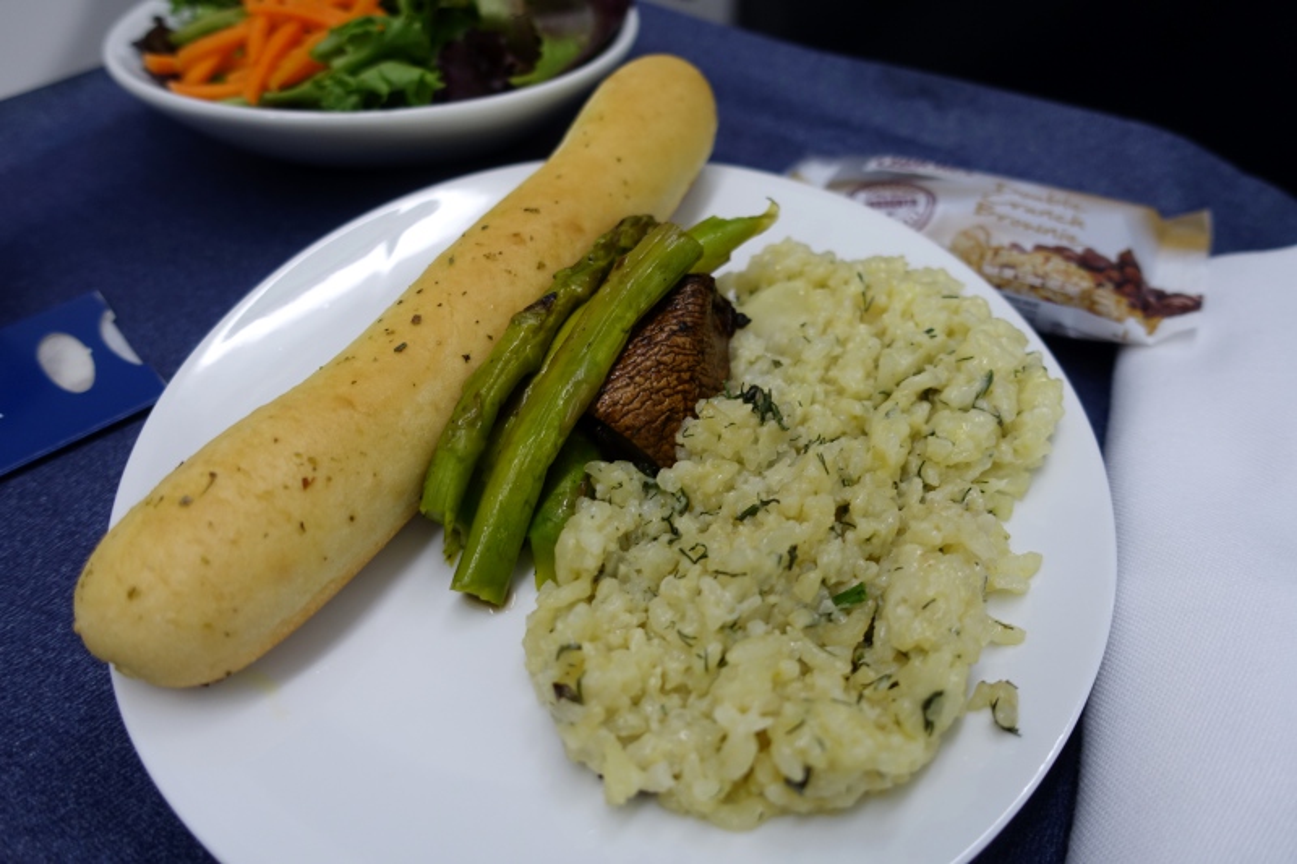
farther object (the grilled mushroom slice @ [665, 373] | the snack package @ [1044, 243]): The snack package.
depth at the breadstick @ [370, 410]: 213 mm.
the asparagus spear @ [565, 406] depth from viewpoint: 221 mm.
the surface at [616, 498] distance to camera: 214 mm.
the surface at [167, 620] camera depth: 183 mm.
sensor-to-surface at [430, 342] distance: 225 mm.
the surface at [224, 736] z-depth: 187 mm.
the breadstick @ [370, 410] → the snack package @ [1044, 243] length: 184 mm.
